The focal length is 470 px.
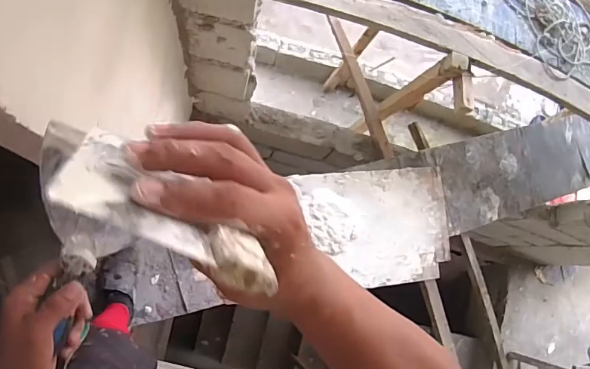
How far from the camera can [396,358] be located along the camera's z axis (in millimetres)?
332

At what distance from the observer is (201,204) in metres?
0.229

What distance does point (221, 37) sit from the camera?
3.143 ft

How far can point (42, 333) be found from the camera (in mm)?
339

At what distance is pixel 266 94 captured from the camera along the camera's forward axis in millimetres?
2731

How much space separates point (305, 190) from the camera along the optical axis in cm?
143.9

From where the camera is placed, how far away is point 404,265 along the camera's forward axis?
146.8 centimetres

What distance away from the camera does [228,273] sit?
206 millimetres

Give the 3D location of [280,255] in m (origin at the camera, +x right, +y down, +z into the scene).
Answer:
(-0.008, 0.041, 0.271)

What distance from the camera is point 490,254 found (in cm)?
262.6
